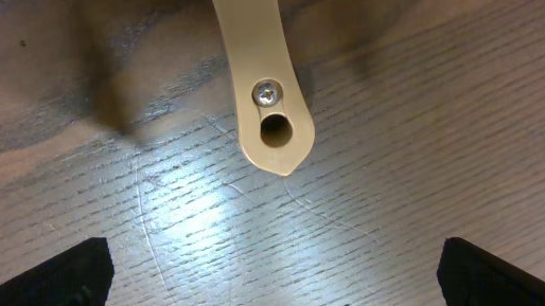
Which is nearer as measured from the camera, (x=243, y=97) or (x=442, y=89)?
(x=243, y=97)

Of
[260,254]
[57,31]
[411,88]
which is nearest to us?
[57,31]

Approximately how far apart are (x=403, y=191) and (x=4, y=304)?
13.4 cm

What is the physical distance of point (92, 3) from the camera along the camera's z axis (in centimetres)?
10.1

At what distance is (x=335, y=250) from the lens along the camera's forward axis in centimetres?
15.6

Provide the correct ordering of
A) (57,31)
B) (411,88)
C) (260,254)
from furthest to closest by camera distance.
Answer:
(260,254)
(411,88)
(57,31)

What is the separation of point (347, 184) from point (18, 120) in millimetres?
121

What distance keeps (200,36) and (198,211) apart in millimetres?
67

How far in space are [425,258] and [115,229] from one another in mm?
140

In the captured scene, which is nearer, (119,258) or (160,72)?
(160,72)

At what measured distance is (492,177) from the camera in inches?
5.89

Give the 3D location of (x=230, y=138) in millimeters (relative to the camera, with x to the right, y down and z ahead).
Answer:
(-15, -6, 126)

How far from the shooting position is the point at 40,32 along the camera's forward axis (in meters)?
0.103

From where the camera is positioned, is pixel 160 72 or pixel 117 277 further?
pixel 117 277

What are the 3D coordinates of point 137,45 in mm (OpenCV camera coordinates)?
(-43, -34, 108)

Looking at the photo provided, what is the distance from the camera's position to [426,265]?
0.550ft

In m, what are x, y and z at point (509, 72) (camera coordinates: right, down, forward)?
(0.090, -0.031, 0.129)

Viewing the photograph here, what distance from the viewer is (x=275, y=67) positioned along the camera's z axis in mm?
101

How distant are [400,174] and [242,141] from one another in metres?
0.071

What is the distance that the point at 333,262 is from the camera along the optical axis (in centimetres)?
15.9

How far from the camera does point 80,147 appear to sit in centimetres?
12.0

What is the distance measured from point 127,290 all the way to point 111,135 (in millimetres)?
73

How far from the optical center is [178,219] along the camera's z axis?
13.8 centimetres
